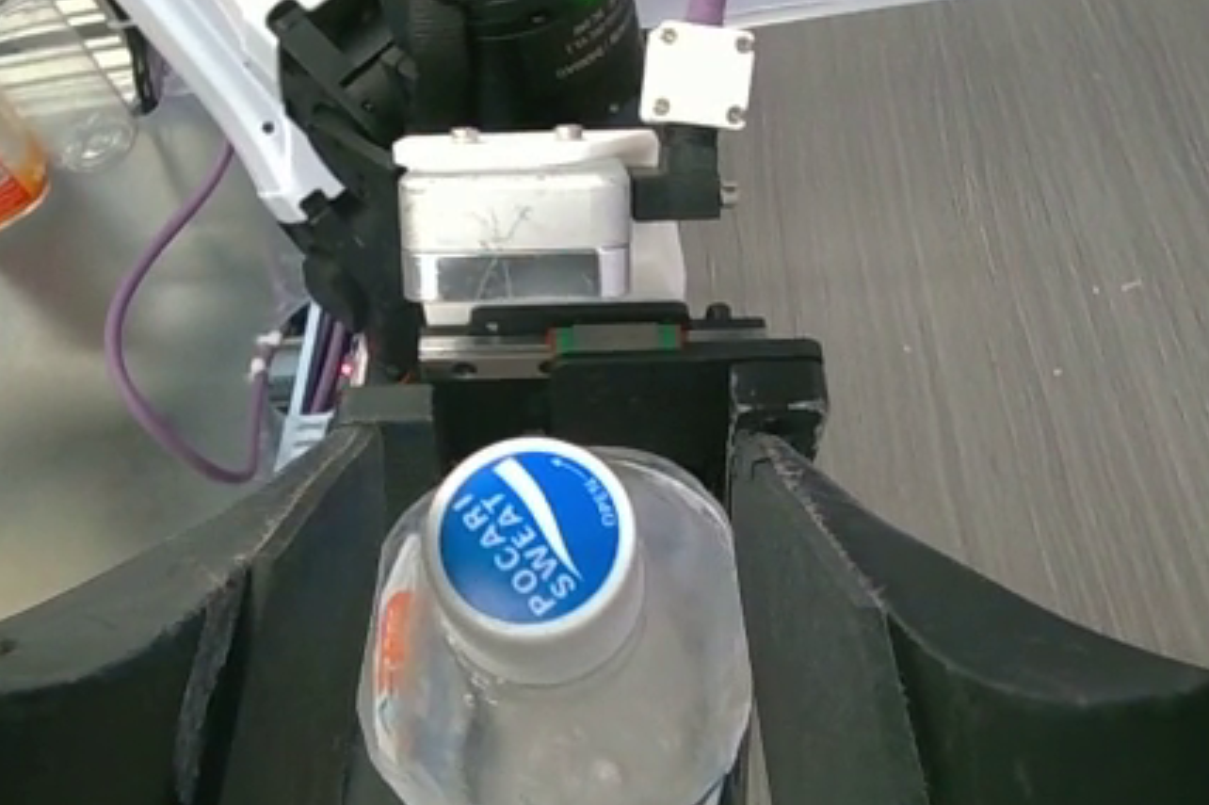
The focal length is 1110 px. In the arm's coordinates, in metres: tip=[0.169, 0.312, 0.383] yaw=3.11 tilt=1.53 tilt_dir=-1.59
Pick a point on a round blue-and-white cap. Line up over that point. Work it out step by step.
Round blue-and-white cap: at (532, 521)
Spot straight below the gripper: (553, 459)
Error right in the image ≈ -0.004 m
Error up in the image ≈ -0.008 m
Image right, in the arm's axes = (cos(yaw), sin(yaw)) = (cos(3.11), sin(3.11)) = (-1.000, 0.032)
Image up, in the arm's axes = (-sin(yaw), cos(yaw)) = (-0.032, -1.000)
Move = error right * image right + error up * image up = -0.004 * (-1.000, 0.032) + (-0.008) * (-0.032, -1.000) = (0.004, 0.008) m
Target = tip + move = (0.169, 0.312) + (0.004, 0.008) = (0.173, 0.320) m
Distance to move = sqrt(0.004^2 + 0.008^2) = 0.009 m
Lined up before moving (within 0.02 m)? 0.009 < 0.02, so yes
